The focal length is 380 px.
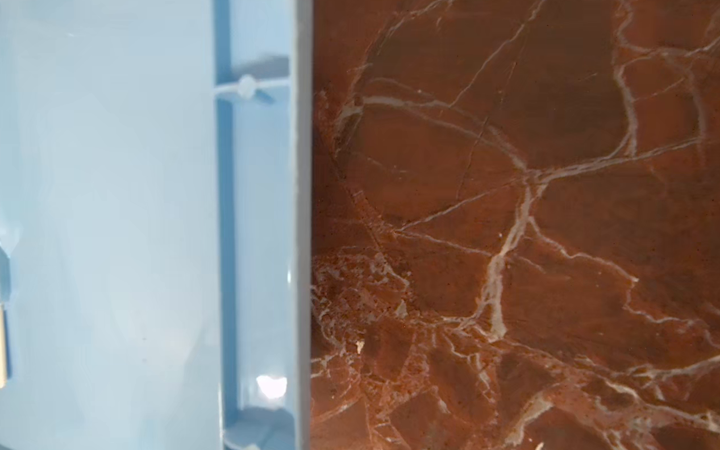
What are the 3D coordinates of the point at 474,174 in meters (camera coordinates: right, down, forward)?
(0.058, -0.023, 0.220)

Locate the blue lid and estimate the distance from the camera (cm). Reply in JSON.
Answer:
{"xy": [48, 224], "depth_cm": 10.8}

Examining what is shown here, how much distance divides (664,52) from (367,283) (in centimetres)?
17.9

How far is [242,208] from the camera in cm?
9.3

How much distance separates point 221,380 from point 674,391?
0.23m

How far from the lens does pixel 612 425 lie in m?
0.21

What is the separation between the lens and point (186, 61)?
0.309 ft

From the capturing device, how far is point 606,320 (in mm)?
213

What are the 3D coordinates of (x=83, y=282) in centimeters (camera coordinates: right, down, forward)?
(-8.6, 1.7, 10.6)

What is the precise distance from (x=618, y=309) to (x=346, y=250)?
13.8 cm

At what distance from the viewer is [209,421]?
99 mm

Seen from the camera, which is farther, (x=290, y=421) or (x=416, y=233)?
(x=416, y=233)

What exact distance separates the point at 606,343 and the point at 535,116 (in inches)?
4.49

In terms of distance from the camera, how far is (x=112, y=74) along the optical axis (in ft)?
0.33

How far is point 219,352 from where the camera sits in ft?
0.31

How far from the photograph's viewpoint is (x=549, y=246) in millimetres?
217

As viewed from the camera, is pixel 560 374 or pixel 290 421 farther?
pixel 560 374
